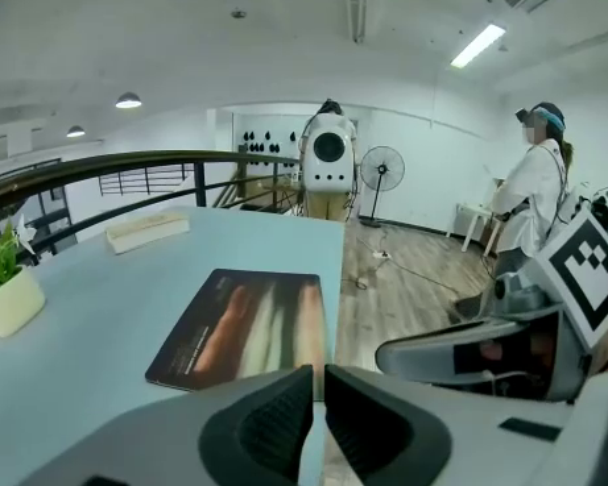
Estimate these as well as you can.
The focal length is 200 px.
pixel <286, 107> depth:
184.1in
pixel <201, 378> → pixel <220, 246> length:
13.4in
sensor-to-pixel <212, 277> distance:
13.2in
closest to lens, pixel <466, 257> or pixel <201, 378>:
pixel <201, 378>
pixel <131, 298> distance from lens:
10.1in
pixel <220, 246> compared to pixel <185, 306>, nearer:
pixel <185, 306>
